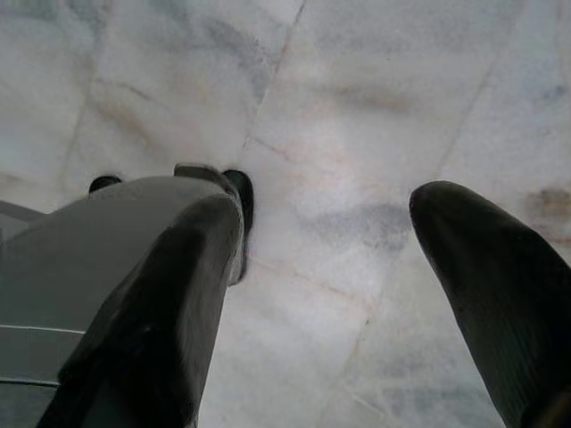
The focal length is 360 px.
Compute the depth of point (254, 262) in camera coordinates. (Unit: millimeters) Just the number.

632

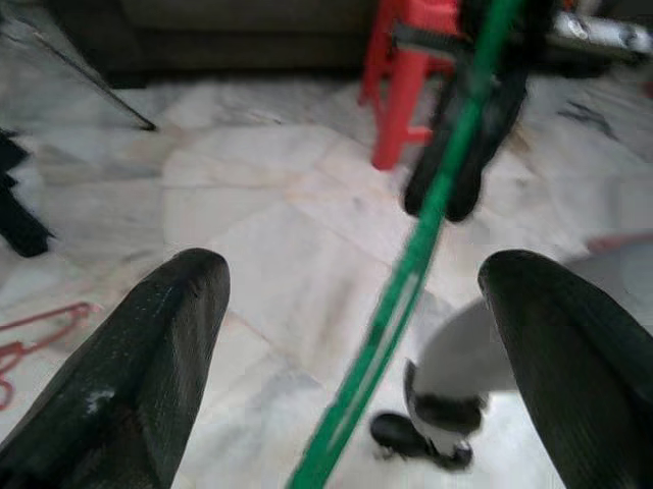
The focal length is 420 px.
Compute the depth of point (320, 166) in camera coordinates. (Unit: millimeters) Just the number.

1165

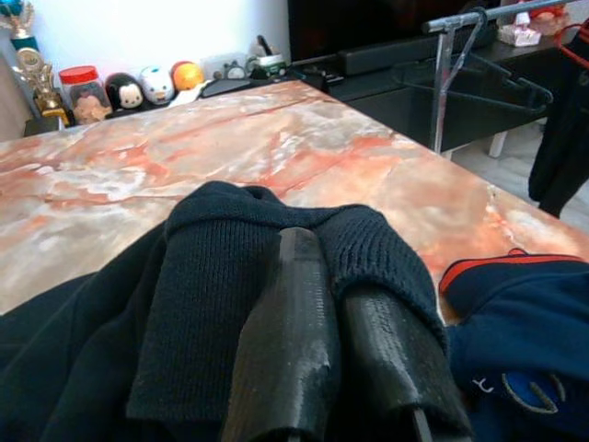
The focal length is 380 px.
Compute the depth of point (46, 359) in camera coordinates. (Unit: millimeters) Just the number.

151

